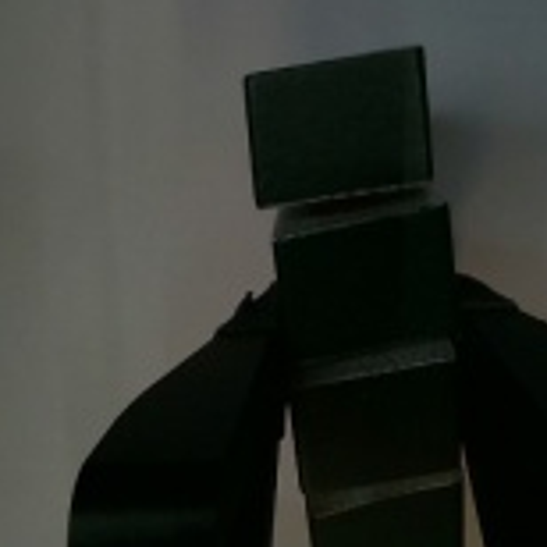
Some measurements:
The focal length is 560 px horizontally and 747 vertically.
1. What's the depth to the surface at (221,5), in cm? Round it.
18 cm
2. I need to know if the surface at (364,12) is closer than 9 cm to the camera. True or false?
False
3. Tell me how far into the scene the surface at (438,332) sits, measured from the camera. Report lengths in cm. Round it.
10 cm
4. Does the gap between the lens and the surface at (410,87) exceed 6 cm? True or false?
True
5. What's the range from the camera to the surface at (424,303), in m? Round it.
0.10 m
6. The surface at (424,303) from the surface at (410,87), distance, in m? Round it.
0.03 m
